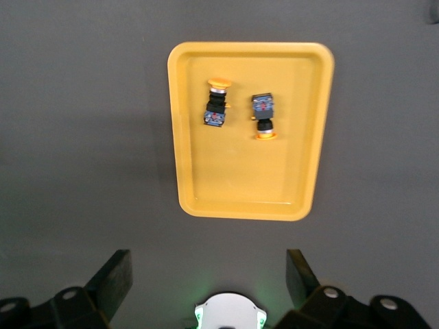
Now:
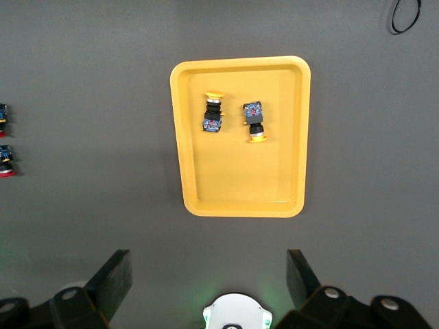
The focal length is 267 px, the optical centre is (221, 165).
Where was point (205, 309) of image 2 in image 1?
[197, 307]
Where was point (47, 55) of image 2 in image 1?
[14, 22]
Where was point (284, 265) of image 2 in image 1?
[283, 266]
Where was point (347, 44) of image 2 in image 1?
[377, 32]
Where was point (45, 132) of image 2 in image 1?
[17, 117]
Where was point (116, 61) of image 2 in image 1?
[102, 36]
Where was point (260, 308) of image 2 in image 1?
[254, 307]
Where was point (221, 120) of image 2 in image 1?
[226, 113]
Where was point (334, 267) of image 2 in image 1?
[334, 269]
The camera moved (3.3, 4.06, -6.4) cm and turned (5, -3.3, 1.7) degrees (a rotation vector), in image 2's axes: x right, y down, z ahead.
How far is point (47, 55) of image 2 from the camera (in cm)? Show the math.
Match in image 1: (14, 22)
Lens distortion: small
Corrected for the turn = (14, 22) rotated by (-5, 3.3, -1.7) degrees = (42, 61)
Shift in y = 61 - 55 = 6 px, too small to triangulate
Estimated depth ~ 56.1 cm
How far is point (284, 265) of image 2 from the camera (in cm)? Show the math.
Match in image 1: (283, 266)
Lens distortion: small
Corrected for the turn = (283, 266) rotated by (-5, 3.3, -1.7) degrees = (306, 293)
Shift in y = 293 - 265 = 28 px
Pixels from centre = 293 - 165 = 128 px
Depth = (focal length * move down - pixels from centre * move ahead) / shift = (267 * 4.06 - 128 * (-6.4)) / 28 = (1084.02 - (-819.2)) / 28 = 1903.22 / 28 = 68.0 cm
